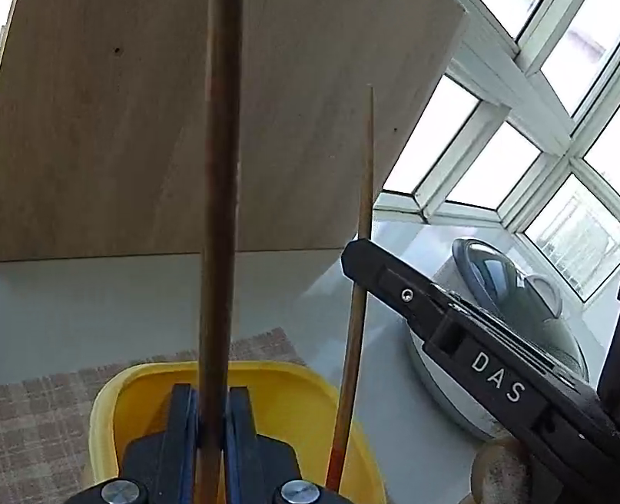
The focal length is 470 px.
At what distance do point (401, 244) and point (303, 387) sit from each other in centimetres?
67.6

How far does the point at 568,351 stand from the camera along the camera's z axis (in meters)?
0.557

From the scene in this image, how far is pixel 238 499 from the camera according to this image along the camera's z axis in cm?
7.7

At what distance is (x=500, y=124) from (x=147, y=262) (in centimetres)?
85.4

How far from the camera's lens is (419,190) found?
1.110 m

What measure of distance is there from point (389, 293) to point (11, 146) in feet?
0.988

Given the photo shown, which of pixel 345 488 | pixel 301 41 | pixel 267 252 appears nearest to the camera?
pixel 345 488

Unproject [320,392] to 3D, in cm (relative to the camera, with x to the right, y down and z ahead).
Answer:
(0.8, 8.0, 26.6)

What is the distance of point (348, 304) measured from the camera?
63.8cm

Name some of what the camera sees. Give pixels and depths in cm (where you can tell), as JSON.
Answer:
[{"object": "yellow plastic bin", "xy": [285, 391], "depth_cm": 26.7}, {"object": "dark brown wooden stick", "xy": [221, 195]}]

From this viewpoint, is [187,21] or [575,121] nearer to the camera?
[187,21]

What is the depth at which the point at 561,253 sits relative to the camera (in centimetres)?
163.6

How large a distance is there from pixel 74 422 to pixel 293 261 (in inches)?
15.43

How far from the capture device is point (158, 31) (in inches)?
13.22

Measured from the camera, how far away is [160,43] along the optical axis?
0.343 meters

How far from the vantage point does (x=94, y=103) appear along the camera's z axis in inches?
13.24

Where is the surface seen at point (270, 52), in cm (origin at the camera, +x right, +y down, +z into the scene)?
(-3.0, -19.0, 42.5)

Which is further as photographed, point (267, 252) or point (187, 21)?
point (267, 252)
